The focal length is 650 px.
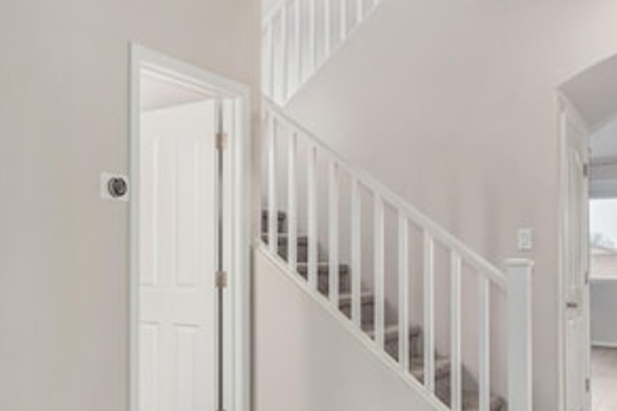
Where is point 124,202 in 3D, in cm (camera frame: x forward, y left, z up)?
(274, 80, 1)

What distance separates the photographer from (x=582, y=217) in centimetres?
452

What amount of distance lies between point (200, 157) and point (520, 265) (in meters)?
1.74

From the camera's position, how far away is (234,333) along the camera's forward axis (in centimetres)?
339

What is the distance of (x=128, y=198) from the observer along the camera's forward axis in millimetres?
2755

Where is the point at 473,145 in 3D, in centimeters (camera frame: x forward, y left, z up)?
(392, -96, 34)

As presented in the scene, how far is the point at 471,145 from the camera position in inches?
155

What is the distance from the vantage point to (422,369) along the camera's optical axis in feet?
11.0

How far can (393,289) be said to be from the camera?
4.07 m

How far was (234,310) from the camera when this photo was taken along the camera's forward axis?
340cm

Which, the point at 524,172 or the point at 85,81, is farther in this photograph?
the point at 524,172

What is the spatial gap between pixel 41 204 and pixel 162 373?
5.19 feet

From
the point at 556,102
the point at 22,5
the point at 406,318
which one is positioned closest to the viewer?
the point at 22,5

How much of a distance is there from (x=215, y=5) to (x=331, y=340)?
5.96 feet

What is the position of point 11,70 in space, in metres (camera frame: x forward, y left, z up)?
(2.30, 1.07, 0.48)

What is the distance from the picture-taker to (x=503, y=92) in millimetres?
3857

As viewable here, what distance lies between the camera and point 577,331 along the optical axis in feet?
14.0

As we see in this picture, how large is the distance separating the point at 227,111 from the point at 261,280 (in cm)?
93

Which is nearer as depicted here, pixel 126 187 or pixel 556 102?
pixel 126 187

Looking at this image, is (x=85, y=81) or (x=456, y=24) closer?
(x=85, y=81)

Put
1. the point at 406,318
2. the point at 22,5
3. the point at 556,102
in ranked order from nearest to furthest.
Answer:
1. the point at 22,5
2. the point at 406,318
3. the point at 556,102

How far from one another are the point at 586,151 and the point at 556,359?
5.92 feet

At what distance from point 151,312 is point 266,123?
1.26 meters
